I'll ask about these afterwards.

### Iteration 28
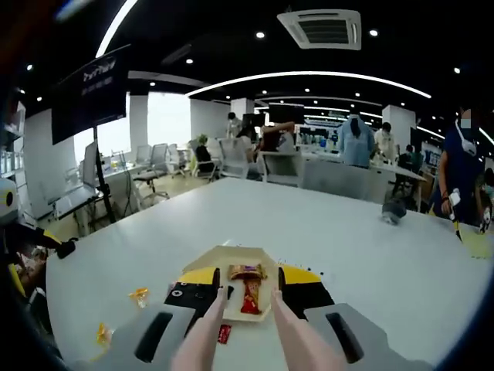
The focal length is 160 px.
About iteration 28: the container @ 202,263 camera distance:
0.3 m

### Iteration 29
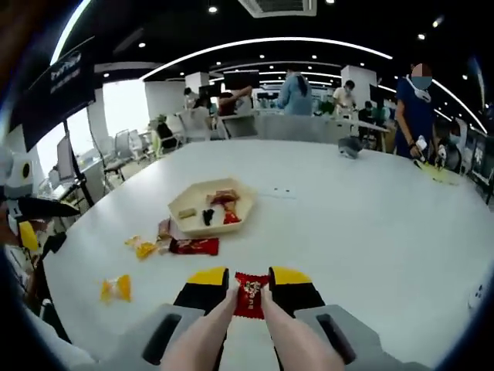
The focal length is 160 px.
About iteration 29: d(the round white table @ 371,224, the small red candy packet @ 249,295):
0.3 m

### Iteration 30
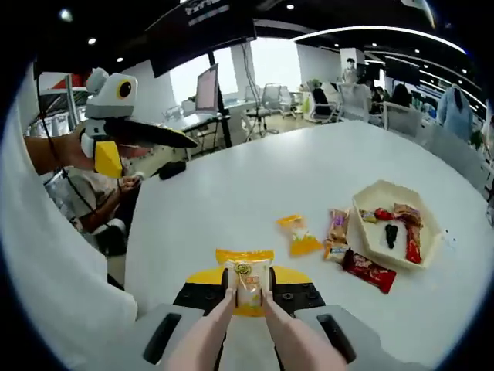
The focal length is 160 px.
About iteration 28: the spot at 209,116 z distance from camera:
5.7 m
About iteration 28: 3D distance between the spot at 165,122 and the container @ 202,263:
5.4 m
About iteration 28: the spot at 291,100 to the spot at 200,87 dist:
3.5 m
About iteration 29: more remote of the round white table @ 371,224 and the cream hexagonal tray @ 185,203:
The cream hexagonal tray
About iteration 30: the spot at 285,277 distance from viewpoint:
0.1 m
